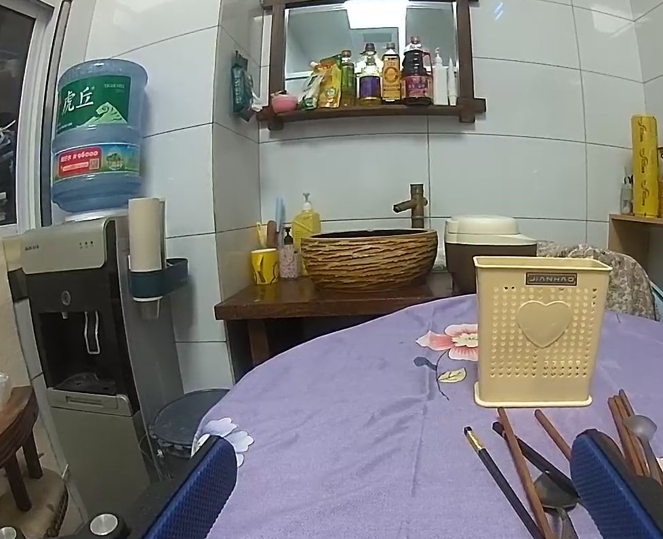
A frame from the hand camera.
Looking at this photo, what's the depth of the point at (x=434, y=199) in m? Answer in JSON.
Answer:
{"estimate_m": 1.38}
Does the camera see the point at (x=534, y=152) at a greater distance than the point at (x=500, y=238)? Answer in JSON.
Answer:
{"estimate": true}
Guess how far the point at (x=161, y=105) is from the lens. Answer in m. Answer in JSON.
Answer:
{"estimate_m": 1.04}
